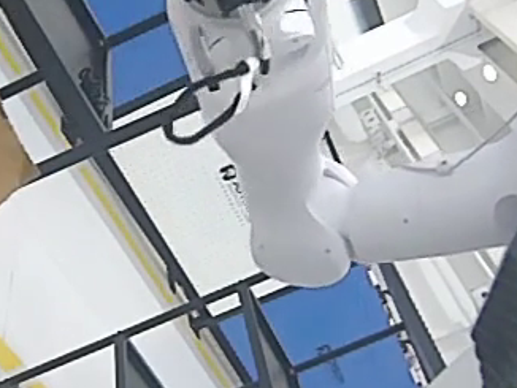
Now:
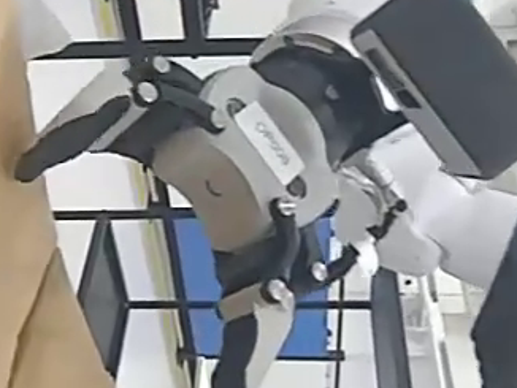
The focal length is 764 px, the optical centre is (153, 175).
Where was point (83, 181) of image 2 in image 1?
[117, 318]
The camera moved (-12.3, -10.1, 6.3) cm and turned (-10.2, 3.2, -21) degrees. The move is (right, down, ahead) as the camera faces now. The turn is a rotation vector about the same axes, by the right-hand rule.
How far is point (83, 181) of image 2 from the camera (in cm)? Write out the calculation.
Same point in image 1: (117, 318)
Lens distortion: small
Without the rotation = (117, 318) rotated by (10.2, -3.2, 21) degrees = (52, 154)
Parallax in x = 52 - 83 = -31 px
Pixels from centre = 52 - 153 = -101 px
Depth = (focal length · move right - pixels from centre · move ahead) / parallax = (764 · (-12.3) - (-101) · 6.3) / (-31) = (-9397.2 - (-636.3)) / (-31) = -8760.9 / (-31) = 282.6 cm
